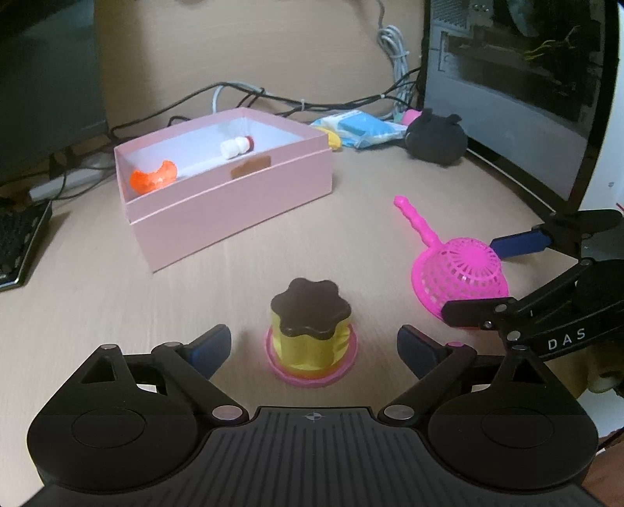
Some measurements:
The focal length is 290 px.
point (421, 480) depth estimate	39 millimetres
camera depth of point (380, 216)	275 millimetres
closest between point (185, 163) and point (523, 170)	point (523, 170)
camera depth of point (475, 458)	41 millimetres
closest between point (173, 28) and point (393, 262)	point (393, 262)
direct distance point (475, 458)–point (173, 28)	570 millimetres
